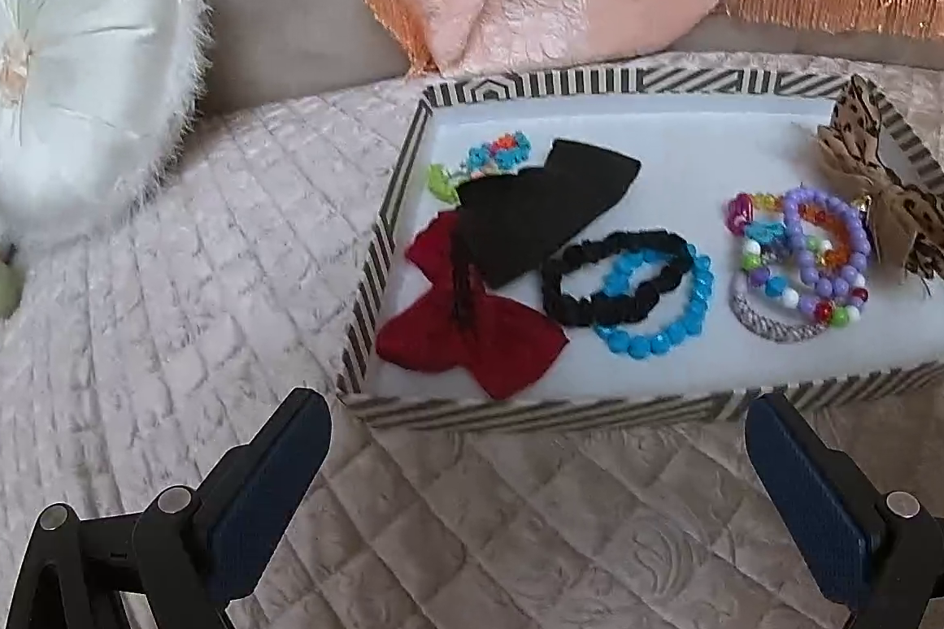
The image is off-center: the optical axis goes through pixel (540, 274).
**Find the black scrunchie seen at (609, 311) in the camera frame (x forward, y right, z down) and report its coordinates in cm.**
(22.3, 3.2, 2.2)

